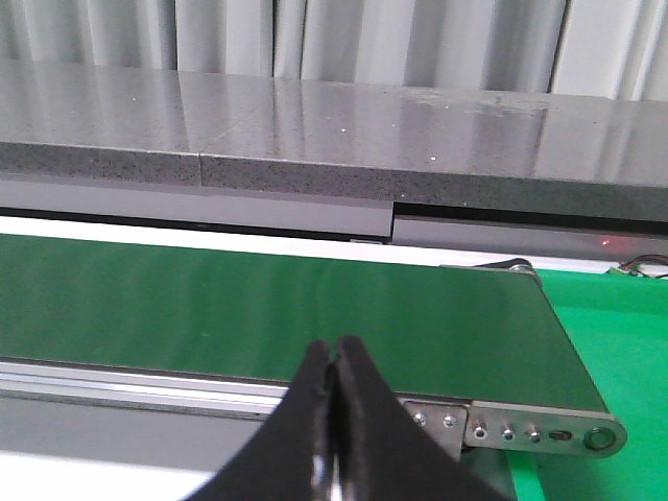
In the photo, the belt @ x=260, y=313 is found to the left of the gripper.
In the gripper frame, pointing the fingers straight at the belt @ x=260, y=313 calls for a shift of 5.1 cm left and 9.6 cm down.
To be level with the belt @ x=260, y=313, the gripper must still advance 20.5 cm.
